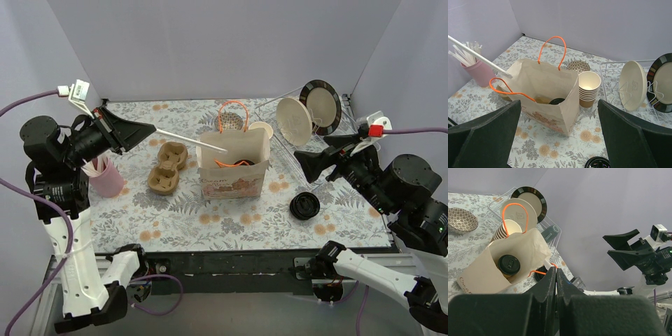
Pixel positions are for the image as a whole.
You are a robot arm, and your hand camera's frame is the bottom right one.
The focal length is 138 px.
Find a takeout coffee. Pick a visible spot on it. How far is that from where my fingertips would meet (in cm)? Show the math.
Where the fingertips would meet: pixel (556, 269), depth ≈ 14.9 cm
Takeout coffee: pixel (509, 264), depth ≈ 52.6 cm
Forward = object depth - fingertip depth = 52.6 - 14.9 = 37.7 cm
Right of the fingertips ≈ -18.3 cm
Down from the fingertips ≈ 2.6 cm
Distance = sqrt(forward^2 + right^2 + down^2) = sqrt(37.7^2 + (-18.3)^2 + 2.6^2) = 42.0 cm
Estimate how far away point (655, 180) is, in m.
0.655
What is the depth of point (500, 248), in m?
0.479
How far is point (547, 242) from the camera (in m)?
0.913
